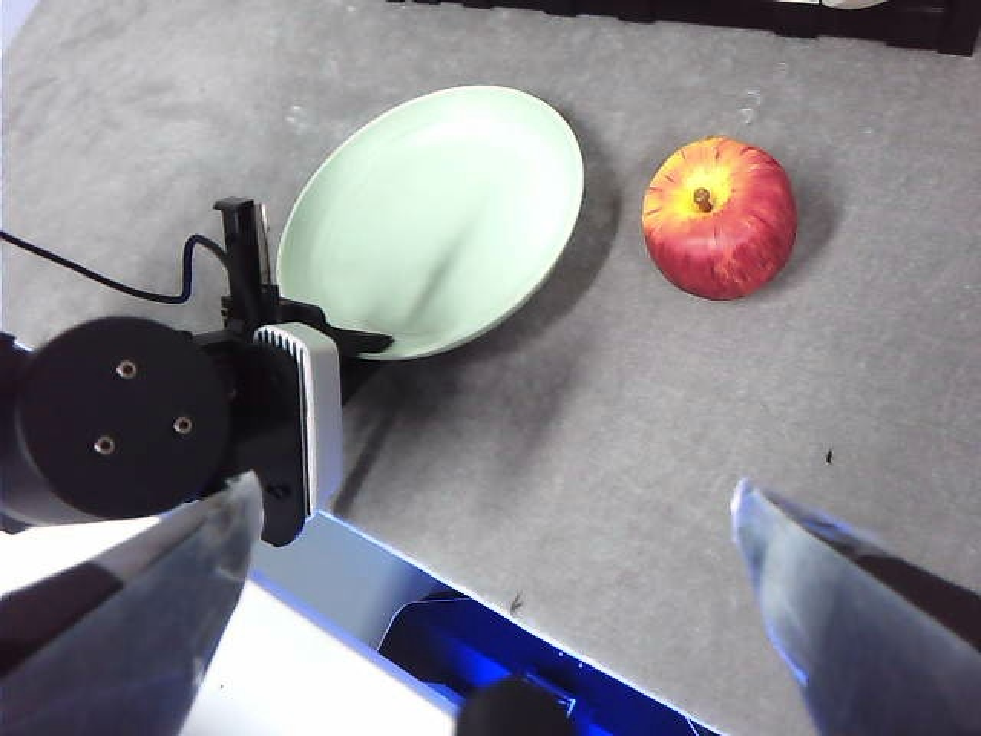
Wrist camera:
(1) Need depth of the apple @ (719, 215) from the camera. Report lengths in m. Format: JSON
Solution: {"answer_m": 0.308}
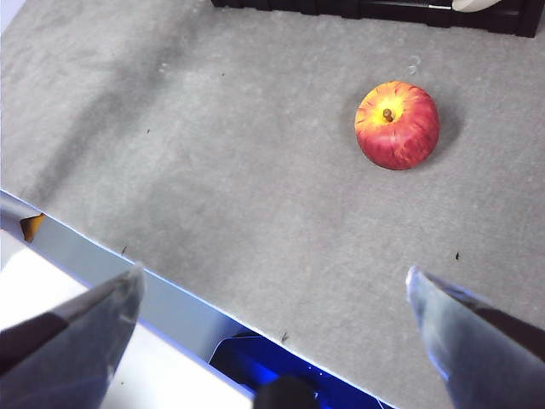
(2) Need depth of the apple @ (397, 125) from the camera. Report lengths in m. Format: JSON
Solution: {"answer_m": 0.312}
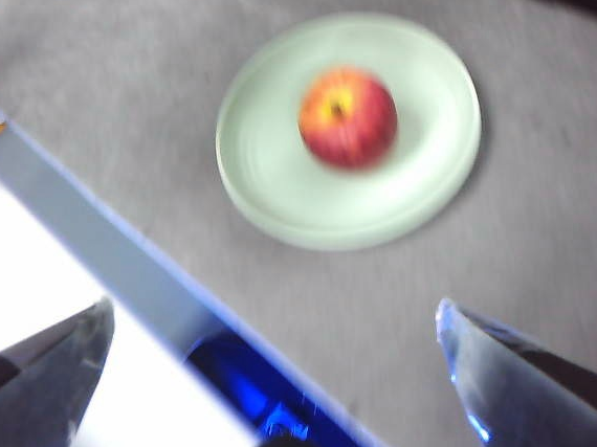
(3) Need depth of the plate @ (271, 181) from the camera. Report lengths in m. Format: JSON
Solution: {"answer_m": 0.387}
